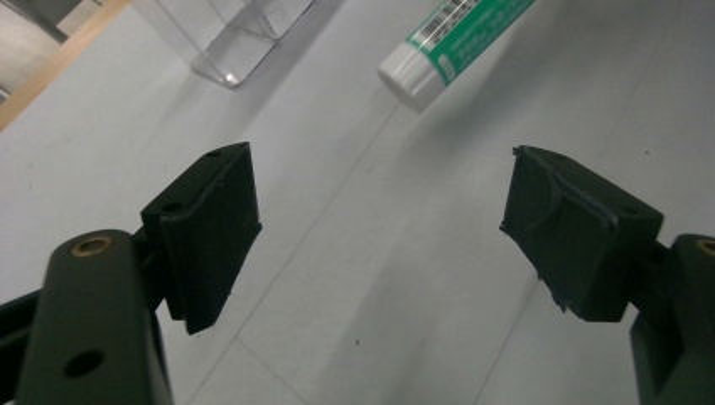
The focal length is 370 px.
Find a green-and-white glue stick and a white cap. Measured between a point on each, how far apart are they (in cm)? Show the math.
Green-and-white glue stick: pixel (467, 22), depth ≈ 13.3 cm
White cap: pixel (408, 73), depth ≈ 13.5 cm
Difference in the image plane ≈ 2.8 cm
Depth difference = 13.5 - 13.3 = 0.2 cm
Straight-line distance = √(difference in the image plane² + depth difference²) = √(2.8² + 0.2²) = 2.8 cm
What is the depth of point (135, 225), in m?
0.204
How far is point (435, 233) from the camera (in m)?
0.150
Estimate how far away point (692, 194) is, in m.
0.128
